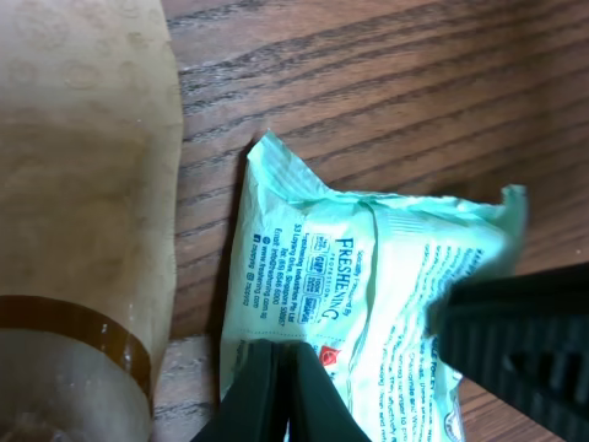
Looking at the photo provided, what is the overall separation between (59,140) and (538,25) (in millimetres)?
142

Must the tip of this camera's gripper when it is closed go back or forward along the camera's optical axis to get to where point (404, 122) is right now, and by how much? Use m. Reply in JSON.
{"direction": "forward", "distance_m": 0.021}

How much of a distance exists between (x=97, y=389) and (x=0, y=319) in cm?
2.3

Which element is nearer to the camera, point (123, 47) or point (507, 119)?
point (123, 47)

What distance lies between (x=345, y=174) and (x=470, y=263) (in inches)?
1.58

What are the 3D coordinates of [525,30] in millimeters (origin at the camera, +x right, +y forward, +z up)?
(73, 127, 60)

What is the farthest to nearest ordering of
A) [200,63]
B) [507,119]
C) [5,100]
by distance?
[507,119] → [200,63] → [5,100]

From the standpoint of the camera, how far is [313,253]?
96 millimetres

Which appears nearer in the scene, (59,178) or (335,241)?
(59,178)

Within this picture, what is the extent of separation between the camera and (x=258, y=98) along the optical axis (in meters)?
0.10

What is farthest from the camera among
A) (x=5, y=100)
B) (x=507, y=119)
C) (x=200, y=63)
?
(x=507, y=119)

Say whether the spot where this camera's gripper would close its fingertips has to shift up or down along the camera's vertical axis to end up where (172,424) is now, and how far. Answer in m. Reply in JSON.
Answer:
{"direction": "down", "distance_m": 0.021}

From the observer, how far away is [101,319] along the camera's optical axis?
0.263 feet

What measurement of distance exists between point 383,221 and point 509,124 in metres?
0.07

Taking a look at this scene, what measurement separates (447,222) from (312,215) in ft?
0.12

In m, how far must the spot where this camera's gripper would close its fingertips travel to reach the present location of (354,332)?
0.02

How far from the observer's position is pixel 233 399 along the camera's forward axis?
65mm

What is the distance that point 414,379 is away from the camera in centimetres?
10.9

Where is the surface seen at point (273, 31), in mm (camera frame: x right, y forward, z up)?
(-5, 96, 46)

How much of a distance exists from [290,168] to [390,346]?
5.4 centimetres

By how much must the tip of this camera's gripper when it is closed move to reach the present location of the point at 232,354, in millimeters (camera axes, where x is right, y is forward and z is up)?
(-12, 6, 0)

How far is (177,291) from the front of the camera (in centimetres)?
9.9

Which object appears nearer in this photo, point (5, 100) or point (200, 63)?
point (5, 100)

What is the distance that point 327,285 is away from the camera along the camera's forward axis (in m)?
0.10

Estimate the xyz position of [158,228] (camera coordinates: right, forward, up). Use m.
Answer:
(-0.031, 0.090, -0.002)

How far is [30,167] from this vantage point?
0.222 feet

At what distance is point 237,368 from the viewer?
101 millimetres
